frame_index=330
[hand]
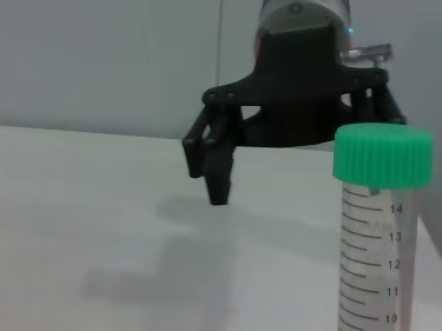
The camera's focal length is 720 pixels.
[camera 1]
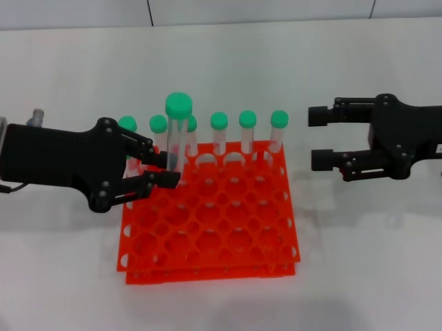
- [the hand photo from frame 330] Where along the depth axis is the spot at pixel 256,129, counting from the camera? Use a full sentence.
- The depth at the spot at pixel 256,129 is 405 mm.
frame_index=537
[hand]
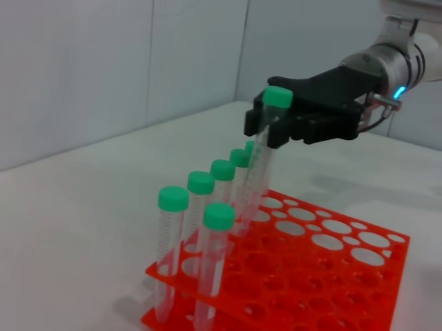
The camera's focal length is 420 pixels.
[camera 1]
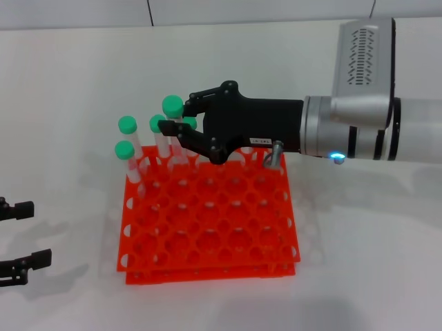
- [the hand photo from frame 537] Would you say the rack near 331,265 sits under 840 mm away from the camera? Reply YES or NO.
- YES
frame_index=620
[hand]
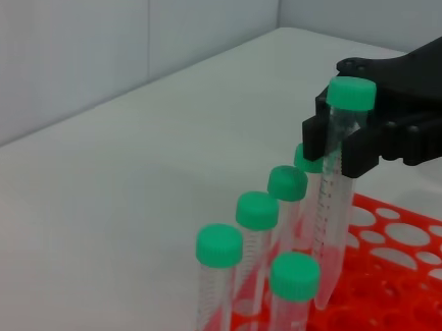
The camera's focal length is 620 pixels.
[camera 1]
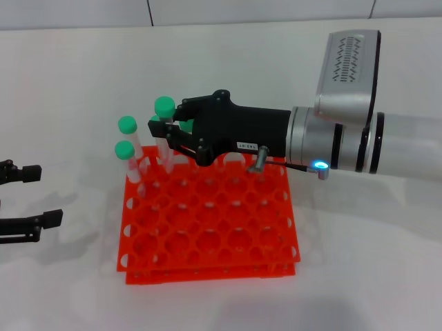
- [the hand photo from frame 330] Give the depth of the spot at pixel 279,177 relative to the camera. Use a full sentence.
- The distance from the camera to the spot at pixel 279,177 comes out to 824 mm.
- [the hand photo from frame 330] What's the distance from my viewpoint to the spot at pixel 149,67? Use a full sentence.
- The spot at pixel 149,67 appears at a camera distance of 873 mm.
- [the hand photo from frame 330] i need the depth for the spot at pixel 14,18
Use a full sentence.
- The camera sees the spot at pixel 14,18 at a depth of 847 mm.
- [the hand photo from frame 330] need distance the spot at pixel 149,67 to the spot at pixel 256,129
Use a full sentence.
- From the spot at pixel 149,67 to the spot at pixel 256,129 it is 490 mm.
